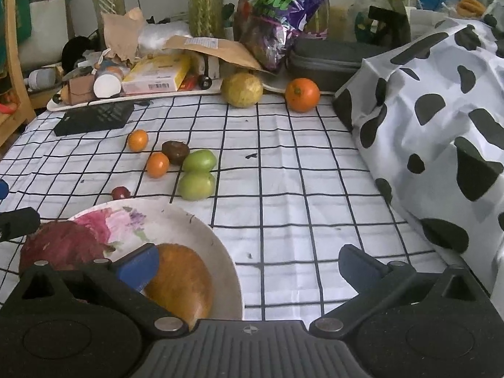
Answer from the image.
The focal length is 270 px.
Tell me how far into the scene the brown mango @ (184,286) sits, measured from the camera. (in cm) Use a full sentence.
The distance between the lens and the brown mango @ (184,286) is 17.0 cm.

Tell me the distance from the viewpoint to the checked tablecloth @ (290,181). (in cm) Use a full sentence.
The camera is separated from the checked tablecloth @ (290,181) by 29.5 cm.

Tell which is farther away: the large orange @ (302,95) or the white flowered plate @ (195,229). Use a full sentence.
Depth comparison of the large orange @ (302,95) and the white flowered plate @ (195,229): the farther is the large orange.

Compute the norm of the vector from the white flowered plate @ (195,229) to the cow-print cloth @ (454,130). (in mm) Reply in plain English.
Straight-line distance, the white flowered plate @ (195,229) to the cow-print cloth @ (454,130): 304 mm.

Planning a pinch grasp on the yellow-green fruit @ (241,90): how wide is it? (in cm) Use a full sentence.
The physical width of the yellow-green fruit @ (241,90) comes out to 6.3 cm.

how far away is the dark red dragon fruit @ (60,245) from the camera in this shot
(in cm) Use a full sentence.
Seen from the camera, the dark red dragon fruit @ (60,245) lies at a depth of 15.2 cm.

